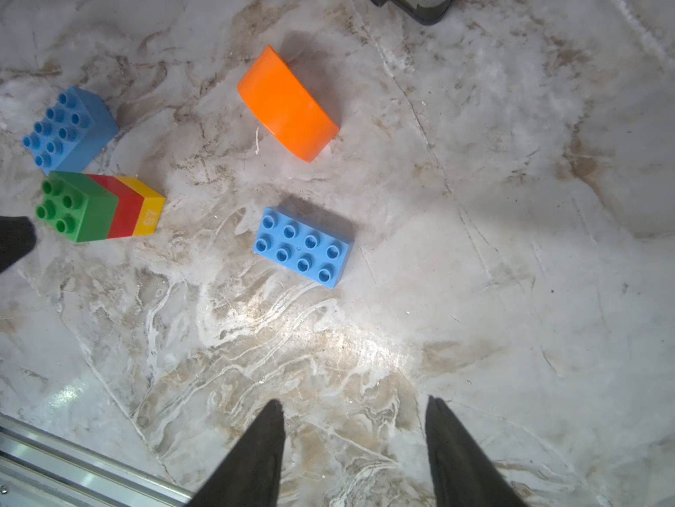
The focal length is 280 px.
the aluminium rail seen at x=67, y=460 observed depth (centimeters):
32
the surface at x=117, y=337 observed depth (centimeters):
28
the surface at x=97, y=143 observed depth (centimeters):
24
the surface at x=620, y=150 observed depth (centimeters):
16
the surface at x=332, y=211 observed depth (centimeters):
21
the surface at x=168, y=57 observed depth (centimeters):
22
